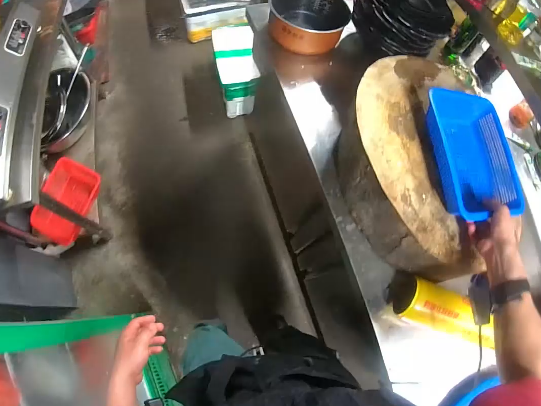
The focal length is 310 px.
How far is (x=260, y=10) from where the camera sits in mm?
829

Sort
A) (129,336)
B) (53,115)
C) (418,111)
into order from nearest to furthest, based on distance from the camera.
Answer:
(129,336) → (418,111) → (53,115)

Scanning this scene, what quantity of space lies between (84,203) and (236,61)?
39.51 inches

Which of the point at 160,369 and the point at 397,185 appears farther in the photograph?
the point at 160,369

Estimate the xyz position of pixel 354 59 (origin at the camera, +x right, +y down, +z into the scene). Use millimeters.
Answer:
(254, -427, 843)

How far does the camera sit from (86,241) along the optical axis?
138.4 centimetres

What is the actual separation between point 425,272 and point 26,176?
3.250ft

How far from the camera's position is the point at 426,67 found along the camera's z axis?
2.094ft

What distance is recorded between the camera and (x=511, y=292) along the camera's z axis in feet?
1.164

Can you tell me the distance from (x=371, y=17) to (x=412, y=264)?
631 mm

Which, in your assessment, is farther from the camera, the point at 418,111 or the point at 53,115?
the point at 53,115

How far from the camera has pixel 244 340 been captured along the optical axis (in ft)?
4.269

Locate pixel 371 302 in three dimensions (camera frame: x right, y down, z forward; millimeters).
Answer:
(219, 221, 631)

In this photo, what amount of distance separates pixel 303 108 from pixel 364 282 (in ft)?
1.450

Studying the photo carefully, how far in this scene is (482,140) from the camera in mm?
567

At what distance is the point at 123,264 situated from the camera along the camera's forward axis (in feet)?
4.644

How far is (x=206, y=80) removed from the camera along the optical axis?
1688 mm

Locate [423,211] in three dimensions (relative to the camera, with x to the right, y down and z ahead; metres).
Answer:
(0.278, 0.021, 0.518)

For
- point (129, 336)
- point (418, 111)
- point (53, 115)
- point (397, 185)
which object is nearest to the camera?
point (129, 336)

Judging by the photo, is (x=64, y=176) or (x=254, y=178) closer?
(x=64, y=176)

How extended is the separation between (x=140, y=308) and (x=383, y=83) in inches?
54.99

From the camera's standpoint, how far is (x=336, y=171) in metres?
0.705

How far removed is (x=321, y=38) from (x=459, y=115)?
0.416 meters
